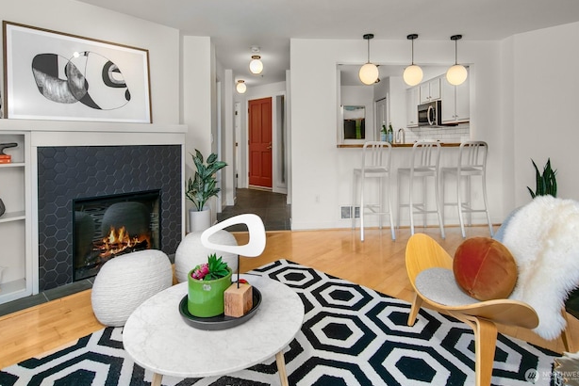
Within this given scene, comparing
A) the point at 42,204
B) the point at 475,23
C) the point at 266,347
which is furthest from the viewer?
the point at 475,23

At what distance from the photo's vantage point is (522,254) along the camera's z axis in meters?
1.44

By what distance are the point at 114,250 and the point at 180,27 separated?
2411 mm

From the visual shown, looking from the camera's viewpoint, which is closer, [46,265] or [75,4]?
[46,265]

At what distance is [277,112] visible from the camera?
6890mm

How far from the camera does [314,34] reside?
3.81 meters

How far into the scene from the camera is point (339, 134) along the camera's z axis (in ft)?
14.3

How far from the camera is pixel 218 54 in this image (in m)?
4.78

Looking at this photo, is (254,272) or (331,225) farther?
(331,225)

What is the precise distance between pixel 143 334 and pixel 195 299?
0.20m

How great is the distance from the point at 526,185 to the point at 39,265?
491 centimetres

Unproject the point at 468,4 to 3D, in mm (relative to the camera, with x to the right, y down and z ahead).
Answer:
(1662, -1758, 3045)

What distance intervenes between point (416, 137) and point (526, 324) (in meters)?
5.42

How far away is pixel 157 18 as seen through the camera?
10.8 ft

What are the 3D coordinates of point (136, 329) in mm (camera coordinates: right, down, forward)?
(-546, 486, 1188)

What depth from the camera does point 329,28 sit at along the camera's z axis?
143 inches

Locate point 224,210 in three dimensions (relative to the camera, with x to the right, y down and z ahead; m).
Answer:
(-1.01, 0.27, 5.20)

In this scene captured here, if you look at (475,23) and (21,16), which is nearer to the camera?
(21,16)

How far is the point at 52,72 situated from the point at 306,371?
2870 millimetres

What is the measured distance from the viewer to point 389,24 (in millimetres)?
3528

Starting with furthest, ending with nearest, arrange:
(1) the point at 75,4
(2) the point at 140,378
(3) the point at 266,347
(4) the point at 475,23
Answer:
(4) the point at 475,23 > (1) the point at 75,4 > (2) the point at 140,378 > (3) the point at 266,347

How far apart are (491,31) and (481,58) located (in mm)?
389

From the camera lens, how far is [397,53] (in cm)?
406
